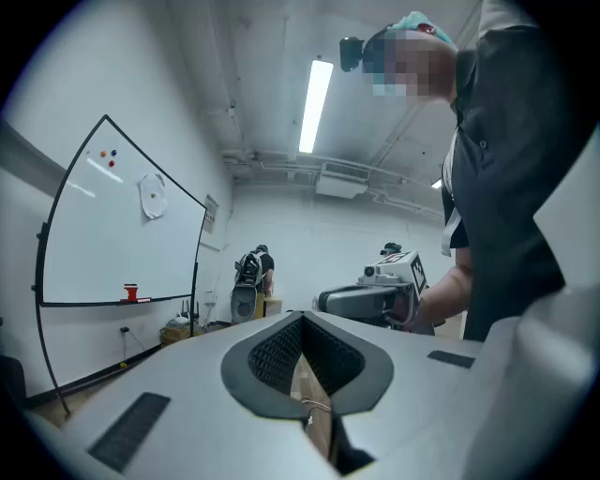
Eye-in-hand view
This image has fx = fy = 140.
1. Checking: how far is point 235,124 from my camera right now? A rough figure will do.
5 feet.
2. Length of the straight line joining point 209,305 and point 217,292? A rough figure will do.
1 foot.
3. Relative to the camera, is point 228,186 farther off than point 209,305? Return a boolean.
True
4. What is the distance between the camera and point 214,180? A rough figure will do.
7 feet.
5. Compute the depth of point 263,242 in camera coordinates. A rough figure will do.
9 feet.
